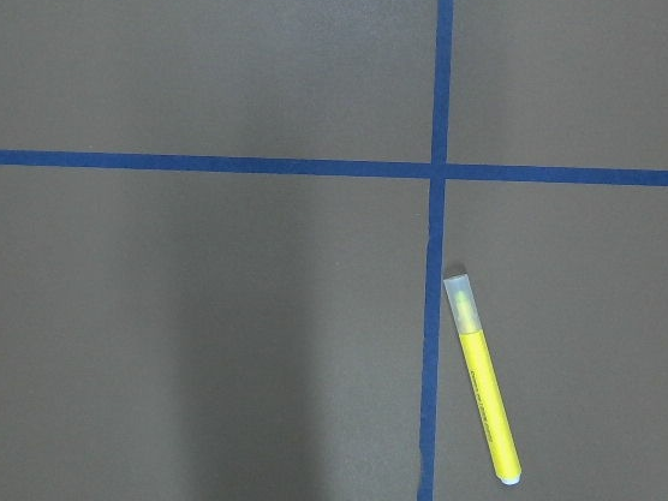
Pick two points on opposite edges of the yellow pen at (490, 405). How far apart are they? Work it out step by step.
Real span ≈ 13.7 cm
Endpoints: (454, 276), (512, 483)
Span in the image = √((512 - 454)² + (483 - 276)²) = 215 px
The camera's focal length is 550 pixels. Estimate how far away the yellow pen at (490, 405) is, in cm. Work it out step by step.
Distance = focal length × real span / span in the image = 550 × 13.7 / 215 = 35.0 cm
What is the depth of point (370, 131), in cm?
36.3
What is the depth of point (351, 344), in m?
0.366
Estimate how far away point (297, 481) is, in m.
0.369
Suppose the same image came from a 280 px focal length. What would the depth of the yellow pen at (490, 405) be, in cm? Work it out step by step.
Distance = focal length × real span / span in the image = 280 × 13.7 / 215 = 17.8 cm
